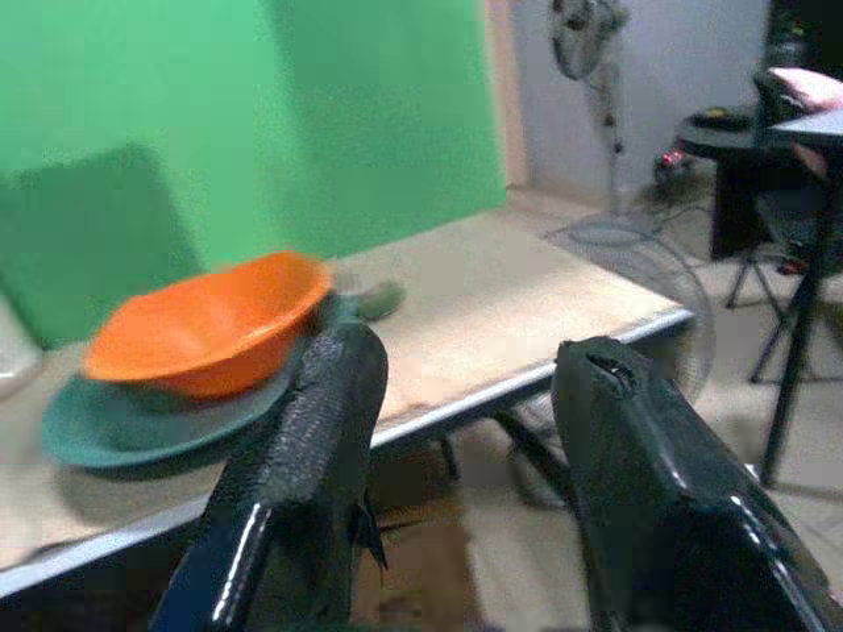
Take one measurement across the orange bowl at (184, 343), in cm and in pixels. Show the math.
Real size ≈ 16.3 cm
Edges: (87, 373), (316, 304)
Apparent size = √((316 − 87)² + (373 − 304)²) = 239 px
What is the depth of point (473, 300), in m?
0.478
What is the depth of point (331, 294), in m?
0.446
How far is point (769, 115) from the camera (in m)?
1.127
